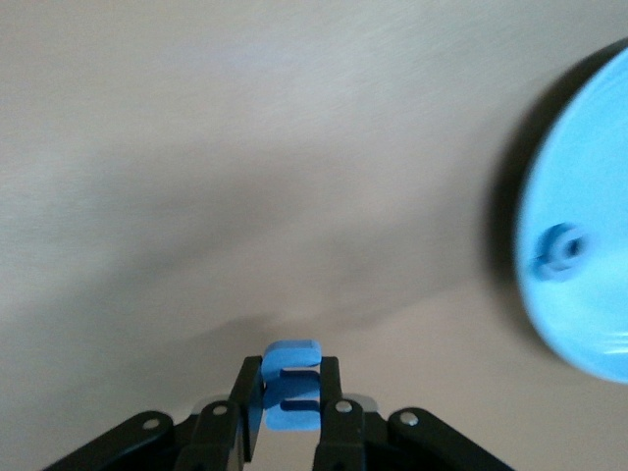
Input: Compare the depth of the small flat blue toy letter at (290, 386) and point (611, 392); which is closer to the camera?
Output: small flat blue toy letter at (290, 386)
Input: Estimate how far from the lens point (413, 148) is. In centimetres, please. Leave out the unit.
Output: 19.6
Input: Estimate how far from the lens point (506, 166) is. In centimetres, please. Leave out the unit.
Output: 20.3
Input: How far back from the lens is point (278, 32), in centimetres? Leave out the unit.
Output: 17.6
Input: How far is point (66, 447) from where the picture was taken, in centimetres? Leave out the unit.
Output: 22.0
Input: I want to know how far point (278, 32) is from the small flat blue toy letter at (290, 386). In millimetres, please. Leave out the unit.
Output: 156
